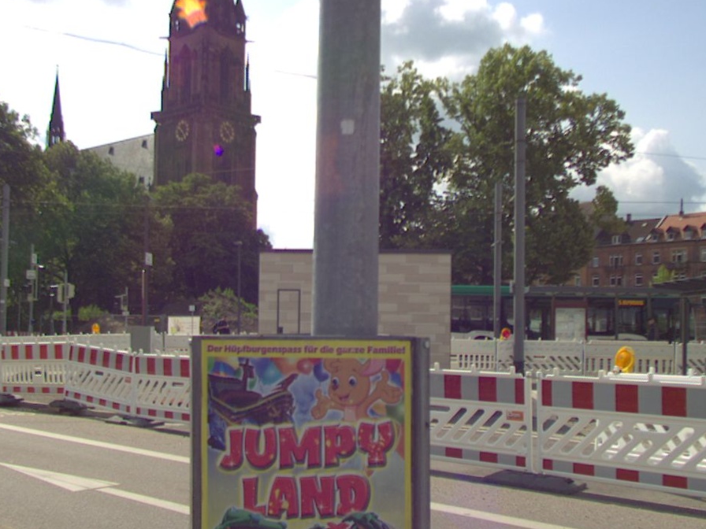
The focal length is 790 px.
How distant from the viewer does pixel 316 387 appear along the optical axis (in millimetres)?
9359

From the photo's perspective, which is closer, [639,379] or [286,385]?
[286,385]

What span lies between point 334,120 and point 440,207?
183 feet

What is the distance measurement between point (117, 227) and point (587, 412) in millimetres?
60084

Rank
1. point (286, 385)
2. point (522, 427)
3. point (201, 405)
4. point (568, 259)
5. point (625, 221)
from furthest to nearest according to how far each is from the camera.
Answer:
point (625, 221), point (568, 259), point (201, 405), point (522, 427), point (286, 385)

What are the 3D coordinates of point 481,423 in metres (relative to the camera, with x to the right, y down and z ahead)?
(2.24, 2.71, 13.83)

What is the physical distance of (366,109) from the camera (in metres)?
2.19

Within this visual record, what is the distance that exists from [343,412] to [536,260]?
4049cm

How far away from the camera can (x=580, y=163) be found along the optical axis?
55.0m

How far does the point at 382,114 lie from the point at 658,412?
18.6 feet

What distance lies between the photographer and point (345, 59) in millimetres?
2248

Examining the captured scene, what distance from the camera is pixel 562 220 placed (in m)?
53.5

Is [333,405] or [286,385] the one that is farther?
[333,405]

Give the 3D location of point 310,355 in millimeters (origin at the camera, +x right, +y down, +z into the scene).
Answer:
(-812, 1678, 14871)

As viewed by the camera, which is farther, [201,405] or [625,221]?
[625,221]

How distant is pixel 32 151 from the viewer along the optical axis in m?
55.5

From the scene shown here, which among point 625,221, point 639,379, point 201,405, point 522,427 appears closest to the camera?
point 522,427

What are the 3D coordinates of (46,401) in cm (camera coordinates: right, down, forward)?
(-646, 280, 1601)

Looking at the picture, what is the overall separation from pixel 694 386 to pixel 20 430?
8483 mm

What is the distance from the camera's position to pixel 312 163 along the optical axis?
222 cm

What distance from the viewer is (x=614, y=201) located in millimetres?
56919

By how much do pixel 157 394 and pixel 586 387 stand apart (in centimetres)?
1019

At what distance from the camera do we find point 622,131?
52.6 meters
